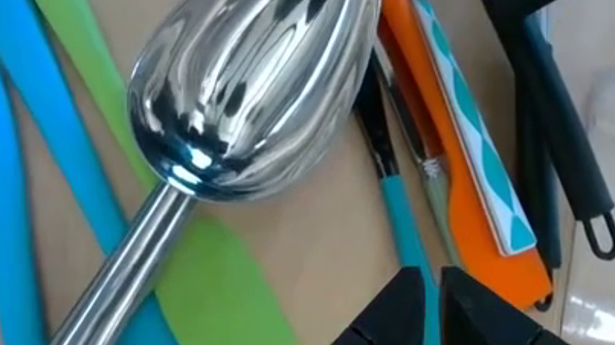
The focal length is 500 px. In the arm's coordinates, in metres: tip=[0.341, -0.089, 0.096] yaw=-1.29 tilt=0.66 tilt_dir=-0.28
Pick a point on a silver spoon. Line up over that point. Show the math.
Silver spoon: pixel (257, 75)
Where the gripper would land: (311, 294)
Gap right in the picture ~ -0.032 m
Gap up in the picture ~ 0.070 m
Picture right, in the arm's axes = (cos(yaw), sin(yaw)) = (cos(-1.29), sin(-1.29)) = (0.277, -0.961)
Picture up, in the arm's axes = (-sin(yaw), cos(yaw)) = (0.961, 0.277)
Move = gap right * picture right + gap up * picture up = -0.032 * (0.277, -0.961) + 0.070 * (0.961, 0.277) = (0.058, 0.050) m
Target = tip + move = (0.341, -0.089) + (0.058, 0.050) = (0.399, -0.039) m
Length of the move = sqrt(0.058**2 + 0.050**2) = 0.077 m
Already lined up (within 0.02 m)? 0.077 >= 0.02, so no
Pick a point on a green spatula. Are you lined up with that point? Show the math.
Green spatula: pixel (217, 289)
Where the gripper would land: (311, 294)
Gap right in the picture ~ -0.037 m
Gap up in the picture ~ 0.002 m
Picture right, in the arm's axes = (cos(yaw), sin(yaw)) = (cos(-1.29), sin(-1.29)) = (0.277, -0.961)
Picture up, in the arm's axes = (-sin(yaw), cos(yaw)) = (0.961, 0.277)
Move = gap right * picture right + gap up * picture up = -0.037 * (0.277, -0.961) + 0.002 * (0.961, 0.277) = (-0.008, 0.036) m
Target = tip + move = (0.341, -0.089) + (-0.008, 0.036) = (0.333, -0.053) m
Length of the move = sqrt((-0.008)**2 + 0.036**2) = 0.037 m
Lined up (within 0.02 m)? 0.037 >= 0.02, so no
